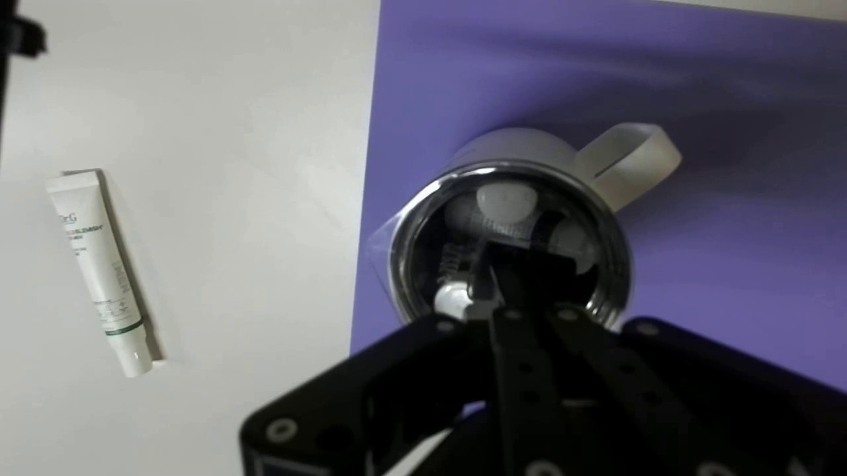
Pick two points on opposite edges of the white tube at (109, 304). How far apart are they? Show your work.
Actual span ≈ 14.2 cm
Edges: (70, 175), (131, 376)
Span in pixels = √((131 − 70)² + (376 − 175)²) = 210 px
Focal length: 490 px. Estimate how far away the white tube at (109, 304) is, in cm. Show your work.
Distance = focal length × actual span / span in pixels = 490 × 14.2 / 210 = 33.1 cm
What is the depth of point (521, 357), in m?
0.101
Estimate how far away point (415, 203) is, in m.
0.170
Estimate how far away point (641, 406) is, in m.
0.087
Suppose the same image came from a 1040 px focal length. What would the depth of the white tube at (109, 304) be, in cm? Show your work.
Distance = focal length × actual span / span in pixels = 1040 × 14.2 / 210 = 70.3 cm
